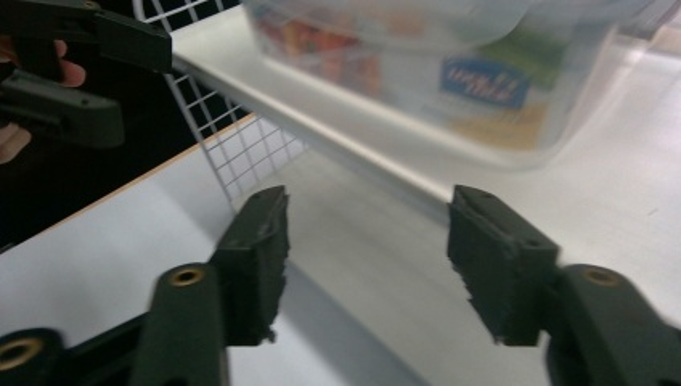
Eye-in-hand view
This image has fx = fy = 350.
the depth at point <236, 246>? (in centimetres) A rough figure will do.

Estimated at 7 centimetres.

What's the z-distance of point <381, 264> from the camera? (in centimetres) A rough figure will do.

33 centimetres or so.

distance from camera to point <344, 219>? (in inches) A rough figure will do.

Point <344, 219> sits about 14 inches away.

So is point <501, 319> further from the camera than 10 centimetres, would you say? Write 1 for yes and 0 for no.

0

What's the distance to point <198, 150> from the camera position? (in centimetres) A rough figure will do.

Its depth is about 51 centimetres.

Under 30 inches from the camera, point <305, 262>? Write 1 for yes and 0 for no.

1

